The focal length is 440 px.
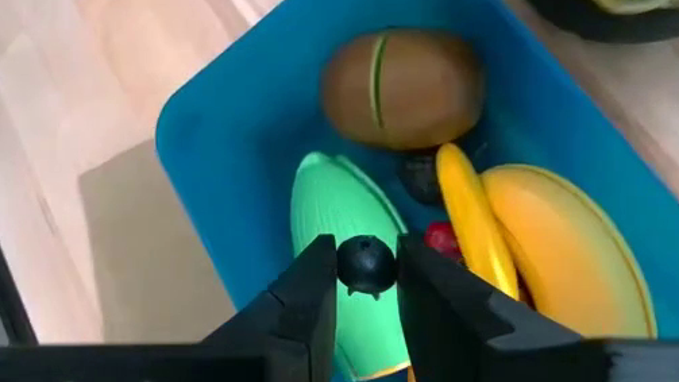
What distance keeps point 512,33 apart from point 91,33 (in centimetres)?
26.7

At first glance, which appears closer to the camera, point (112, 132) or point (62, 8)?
point (112, 132)

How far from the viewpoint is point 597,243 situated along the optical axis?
0.480ft

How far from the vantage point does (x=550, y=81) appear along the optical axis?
0.429ft

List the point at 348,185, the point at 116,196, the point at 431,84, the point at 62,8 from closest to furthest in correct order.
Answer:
the point at 431,84
the point at 348,185
the point at 116,196
the point at 62,8

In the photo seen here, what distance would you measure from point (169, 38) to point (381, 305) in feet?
0.666

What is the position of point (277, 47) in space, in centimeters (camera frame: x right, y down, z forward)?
(-2.4, -5.4, 16.3)

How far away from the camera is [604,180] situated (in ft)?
0.467

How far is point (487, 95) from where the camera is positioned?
18.2 cm

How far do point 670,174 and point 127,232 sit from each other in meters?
0.269

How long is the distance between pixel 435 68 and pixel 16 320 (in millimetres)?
303

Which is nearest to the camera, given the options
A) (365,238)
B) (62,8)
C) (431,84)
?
(365,238)

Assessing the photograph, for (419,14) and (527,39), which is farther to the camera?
(419,14)

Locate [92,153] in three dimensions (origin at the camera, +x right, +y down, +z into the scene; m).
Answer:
(-0.156, -0.024, 0.270)

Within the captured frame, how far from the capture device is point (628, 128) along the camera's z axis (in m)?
0.176

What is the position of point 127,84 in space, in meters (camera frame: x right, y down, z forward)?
(-0.131, -0.066, 0.265)

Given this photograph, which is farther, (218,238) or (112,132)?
(112,132)

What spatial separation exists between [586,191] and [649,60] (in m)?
0.065

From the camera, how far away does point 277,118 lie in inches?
7.58

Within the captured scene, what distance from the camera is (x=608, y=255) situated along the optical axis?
14.5cm

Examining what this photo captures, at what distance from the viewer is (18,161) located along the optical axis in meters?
0.293

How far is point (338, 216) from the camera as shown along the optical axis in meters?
0.166

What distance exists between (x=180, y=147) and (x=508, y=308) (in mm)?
138
